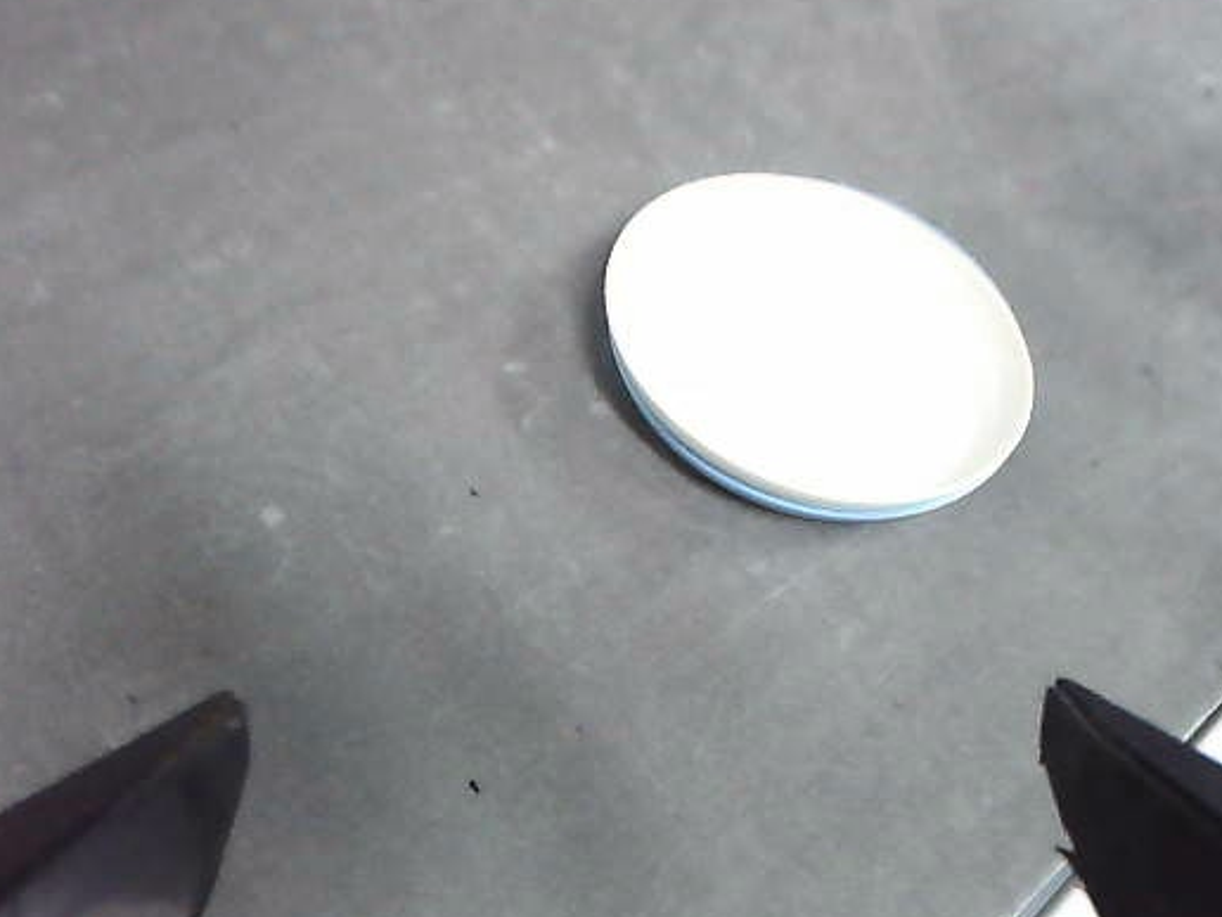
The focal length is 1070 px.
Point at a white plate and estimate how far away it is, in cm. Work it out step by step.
Position in the image: (815, 342)
Opposite edges: (607, 348), (1026, 348)
Apparent span = 1026 − 607 = 419 px
Actual span ≈ 20.0 cm
Depth = focal length × actual span ÷ apparent span = 1070 × 20.0 ÷ 419 = 51.1 cm
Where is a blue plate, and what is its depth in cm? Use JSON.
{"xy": [692, 460], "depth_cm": 46.0}
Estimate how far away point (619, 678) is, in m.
0.415
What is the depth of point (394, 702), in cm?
39.6
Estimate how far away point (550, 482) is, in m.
0.459
